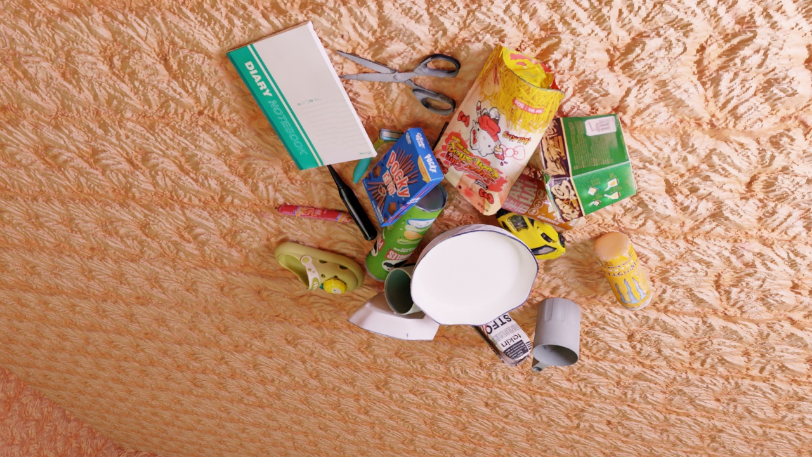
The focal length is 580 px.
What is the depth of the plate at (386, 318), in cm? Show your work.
Opposite edges: (362, 305), (433, 339)
True size parallel to the image plane ~ 15.0 cm
Size in the image = sqrt((433 - 362)**2 + (339 - 305)**2) = 79 px
Depth = focal length * true size / size in the image = 580 * 15.0 / 79 = 110.1 cm
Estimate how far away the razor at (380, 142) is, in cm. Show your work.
Opposite edges: (399, 130), (353, 181)
True size parallel to the image plane ~ 10.7 cm
Size in the image = sqrt((399 - 353)**2 + (181 - 130)**2) = 69 px
Depth = focal length * true size / size in the image = 580 * 10.7 / 69 = 89.9 cm
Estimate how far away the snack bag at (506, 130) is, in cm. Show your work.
Opposite edges: (537, 60), (459, 192)
True size parallel to the image plane ~ 19.9 cm
Size in the image = sqrt((537 - 459)**2 + (192 - 60)**2) = 153 px
Depth = focal length * true size / size in the image = 580 * 19.9 / 153 = 75.4 cm
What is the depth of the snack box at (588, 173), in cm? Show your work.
Opposite edges: (555, 117), (581, 217)
True size parallel to the image plane ~ 13.3 cm
Size in the image = sqrt((581 - 555)**2 + (217 - 117)**2) = 103 px
Depth = focal length * true size / size in the image = 580 * 13.3 / 103 = 74.9 cm
